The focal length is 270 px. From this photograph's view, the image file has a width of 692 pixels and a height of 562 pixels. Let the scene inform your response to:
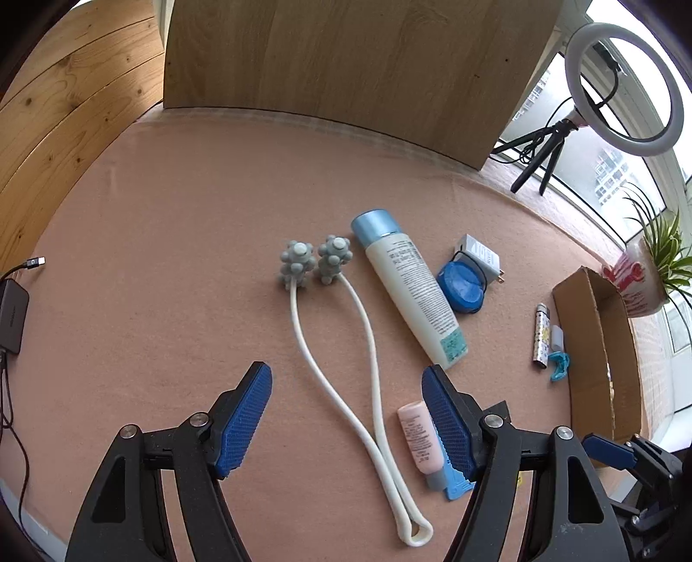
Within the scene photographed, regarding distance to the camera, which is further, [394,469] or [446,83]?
[446,83]

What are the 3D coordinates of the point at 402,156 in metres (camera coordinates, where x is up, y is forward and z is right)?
(0.188, 0.324, 0.075)

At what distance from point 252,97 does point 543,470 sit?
469 mm

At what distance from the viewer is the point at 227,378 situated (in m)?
0.159

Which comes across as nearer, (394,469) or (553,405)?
(394,469)

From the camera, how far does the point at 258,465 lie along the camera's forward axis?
13.9 cm

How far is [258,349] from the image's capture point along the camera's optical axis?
0.174 meters

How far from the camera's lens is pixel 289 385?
169 millimetres

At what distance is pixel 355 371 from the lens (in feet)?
0.607

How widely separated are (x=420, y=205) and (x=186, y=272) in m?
0.249

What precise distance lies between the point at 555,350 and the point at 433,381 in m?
0.262

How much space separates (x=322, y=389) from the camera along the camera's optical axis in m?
0.173

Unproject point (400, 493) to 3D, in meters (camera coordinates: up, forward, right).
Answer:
(-0.136, 0.143, 0.036)

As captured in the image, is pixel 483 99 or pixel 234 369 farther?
pixel 483 99

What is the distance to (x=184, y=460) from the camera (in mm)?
52

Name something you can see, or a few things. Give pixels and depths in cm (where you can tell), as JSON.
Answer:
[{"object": "white massager", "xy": [333, 346], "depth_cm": 18.9}, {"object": "small pink tube", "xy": [419, 436], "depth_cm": 15.7}, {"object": "potted plant", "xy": [644, 276]}, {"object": "cable", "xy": [33, 263]}, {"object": "tripod", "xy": [560, 132]}, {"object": "blue cap", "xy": [375, 227], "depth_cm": 21.4}]

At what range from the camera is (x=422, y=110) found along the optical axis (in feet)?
1.027

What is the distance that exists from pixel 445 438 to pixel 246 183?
26.5 cm
